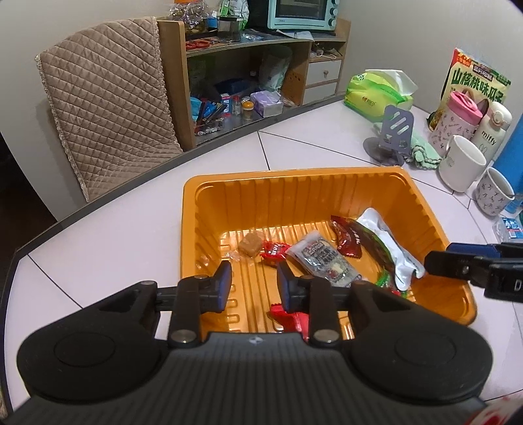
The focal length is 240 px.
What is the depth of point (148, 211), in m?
0.299
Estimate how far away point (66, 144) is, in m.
0.638
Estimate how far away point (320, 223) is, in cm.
29.7
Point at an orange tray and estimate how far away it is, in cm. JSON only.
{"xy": [294, 177], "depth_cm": 25.5}
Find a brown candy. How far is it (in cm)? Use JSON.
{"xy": [250, 244], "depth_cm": 26.1}
